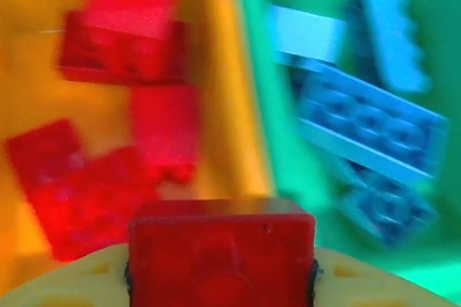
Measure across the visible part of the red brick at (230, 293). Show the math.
Actual size ≈ 2.9 cm
Opposite edges: (130, 293), (311, 293)
Size in the image = 311 - 130 = 181 px
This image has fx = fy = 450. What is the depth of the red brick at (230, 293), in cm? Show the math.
Distance from the camera = focal length * actual size / size in the image = 450 * 2.9 / 181 = 7.2 cm
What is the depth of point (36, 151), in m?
0.205
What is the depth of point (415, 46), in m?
0.236
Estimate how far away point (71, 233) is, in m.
0.192
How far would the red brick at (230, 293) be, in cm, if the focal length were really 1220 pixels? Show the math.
Distance from the camera = focal length * actual size / size in the image = 1220 * 2.9 / 181 = 19.5 cm
